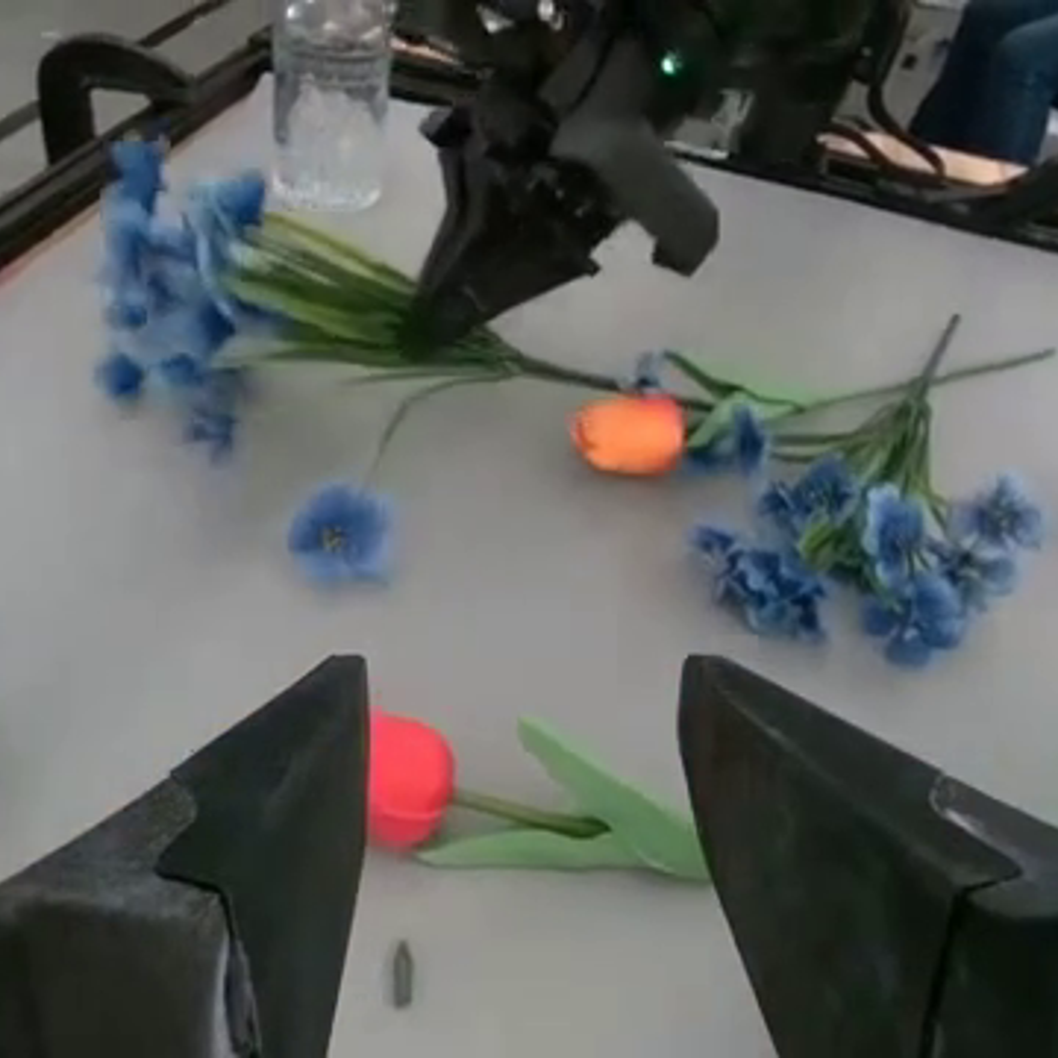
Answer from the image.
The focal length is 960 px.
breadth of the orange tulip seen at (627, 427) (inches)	1.2
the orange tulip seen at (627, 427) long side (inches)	1.8
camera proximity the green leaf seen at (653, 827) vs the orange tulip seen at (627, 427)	green leaf
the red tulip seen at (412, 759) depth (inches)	10.5
